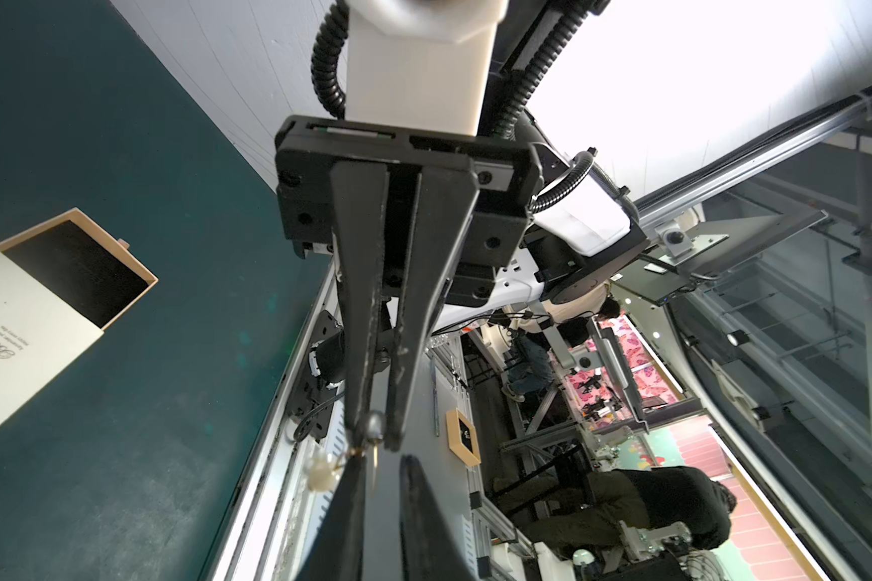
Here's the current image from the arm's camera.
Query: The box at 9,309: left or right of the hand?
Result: I'd say left.
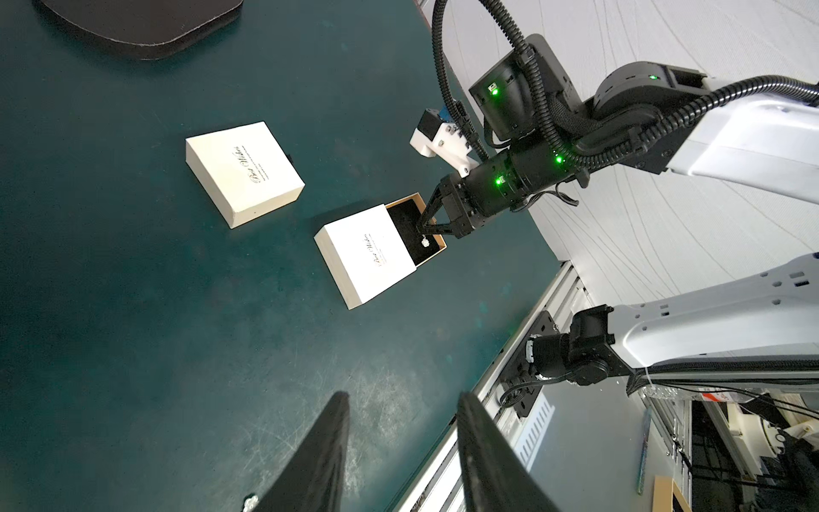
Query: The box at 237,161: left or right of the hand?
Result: I'd say left.
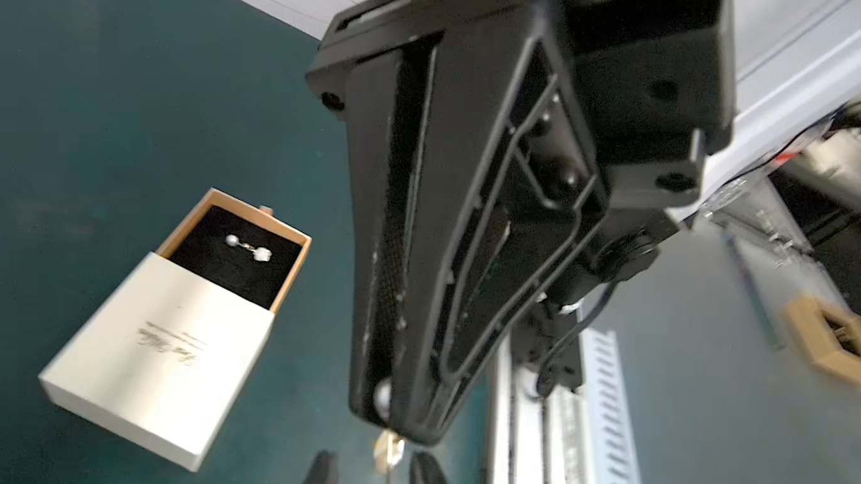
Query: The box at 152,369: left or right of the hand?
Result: I'd say left.
